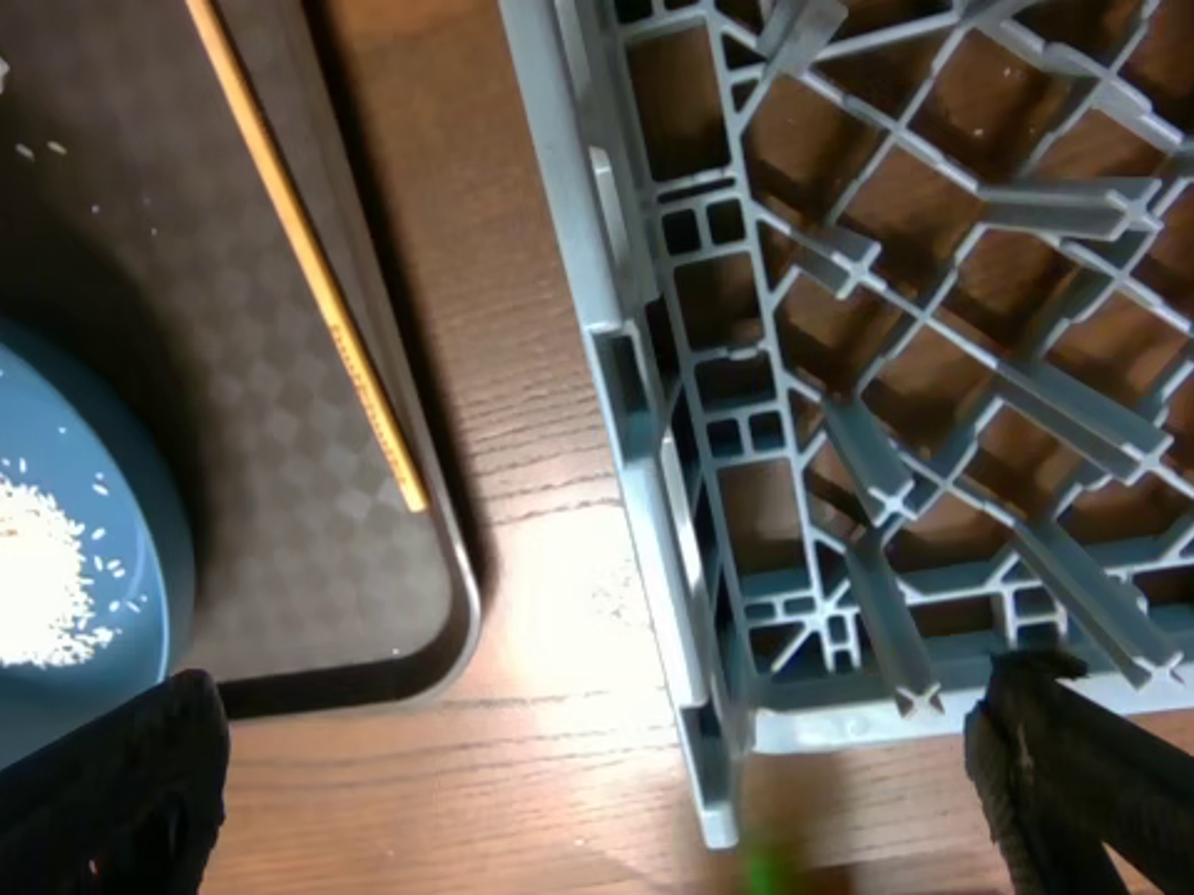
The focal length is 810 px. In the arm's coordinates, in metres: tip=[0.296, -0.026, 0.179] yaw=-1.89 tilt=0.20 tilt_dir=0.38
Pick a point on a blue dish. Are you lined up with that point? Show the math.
Blue dish: pixel (21, 411)
Spot straight below the gripper: (639, 490)
Offset right in the image ≈ -0.246 m
Offset up in the image ≈ -0.015 m (as if seen from straight overhead; perspective puts the point's pixel above the landing spot)
Image right, in the arm's axes = (cos(yaw), sin(yaw)) = (cos(-1.89), sin(-1.89)) = (-0.314, -0.949)
Image up, in the arm's axes = (-sin(yaw), cos(yaw)) = (0.949, -0.314)
Move = offset right × image right + offset up × image up = -0.246 × (-0.314, -0.949) + (-0.015) × (0.949, -0.314) = (0.063, 0.238) m
Goal = tip + move = (0.296, -0.026) + (0.063, 0.238) = (0.359, 0.212) m
Length of the move = √(0.063² + 0.238²) = 0.246 m
Lined up (within 0.02 m)? 0.246 ≥ 0.02, so no
